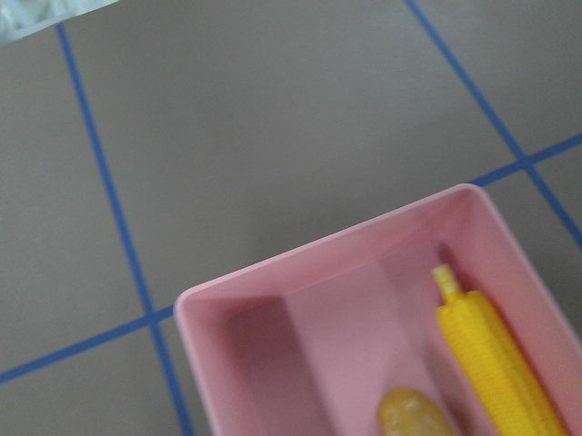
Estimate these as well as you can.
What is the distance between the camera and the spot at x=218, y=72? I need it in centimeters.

About 48.2 cm.

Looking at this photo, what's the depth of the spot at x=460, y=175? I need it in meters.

About 0.419 m.

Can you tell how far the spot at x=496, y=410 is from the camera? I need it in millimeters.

About 321 mm.

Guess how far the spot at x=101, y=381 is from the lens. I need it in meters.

About 0.384 m.

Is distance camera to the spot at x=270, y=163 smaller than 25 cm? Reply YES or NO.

NO.

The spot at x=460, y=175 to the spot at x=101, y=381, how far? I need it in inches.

About 15.4 in.

